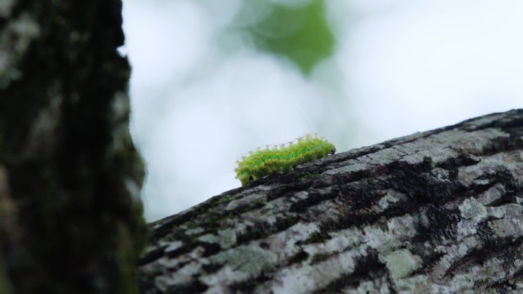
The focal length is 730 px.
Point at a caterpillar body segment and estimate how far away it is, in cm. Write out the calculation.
Pixel: (282, 158)
Edge pixels: (236, 172), (331, 143)
Apparent span = sqrt((331 - 236)^2 + (172 - 143)^2) = 99 px
Real span: about 2.6 cm
Depth = focal length * real span / apparent span = 730 * 2.6 / 99 = 19.2 cm
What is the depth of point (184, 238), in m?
0.11
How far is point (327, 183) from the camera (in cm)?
12.3
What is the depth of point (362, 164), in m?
0.13
